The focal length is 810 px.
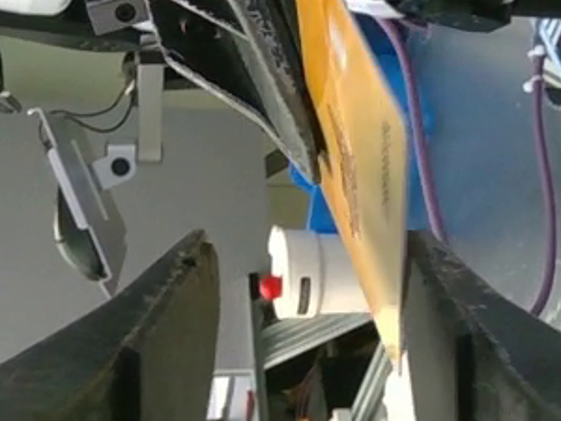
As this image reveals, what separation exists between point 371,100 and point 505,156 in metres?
0.57

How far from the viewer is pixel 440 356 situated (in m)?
0.10

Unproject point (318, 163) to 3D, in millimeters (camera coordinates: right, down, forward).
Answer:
(9, -10, 176)

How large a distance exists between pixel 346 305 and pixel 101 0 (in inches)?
23.20

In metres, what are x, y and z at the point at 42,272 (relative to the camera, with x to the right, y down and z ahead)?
(-0.802, 0.203, 2.801)

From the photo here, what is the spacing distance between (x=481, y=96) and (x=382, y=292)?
2.001 ft

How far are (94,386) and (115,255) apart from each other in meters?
0.73

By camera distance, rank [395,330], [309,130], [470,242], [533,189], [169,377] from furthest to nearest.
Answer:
[470,242], [533,189], [309,130], [395,330], [169,377]

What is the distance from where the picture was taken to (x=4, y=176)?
2960 mm

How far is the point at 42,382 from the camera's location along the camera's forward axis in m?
0.08

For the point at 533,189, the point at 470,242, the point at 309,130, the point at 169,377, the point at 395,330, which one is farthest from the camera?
the point at 470,242

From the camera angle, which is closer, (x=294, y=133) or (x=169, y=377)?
(x=169, y=377)

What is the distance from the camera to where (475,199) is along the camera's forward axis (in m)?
0.74

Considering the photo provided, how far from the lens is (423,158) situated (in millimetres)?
853

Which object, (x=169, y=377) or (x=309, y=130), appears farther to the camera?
(x=309, y=130)

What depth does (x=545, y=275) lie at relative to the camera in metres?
0.59

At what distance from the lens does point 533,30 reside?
1.996 ft

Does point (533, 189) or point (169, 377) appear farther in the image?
point (533, 189)

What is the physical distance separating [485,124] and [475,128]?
0.03 m

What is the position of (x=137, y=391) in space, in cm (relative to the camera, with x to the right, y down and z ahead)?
(-1.3, 1.7, 7.9)

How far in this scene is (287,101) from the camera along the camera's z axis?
169mm

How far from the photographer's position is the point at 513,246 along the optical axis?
2.159 ft

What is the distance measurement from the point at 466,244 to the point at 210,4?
597mm
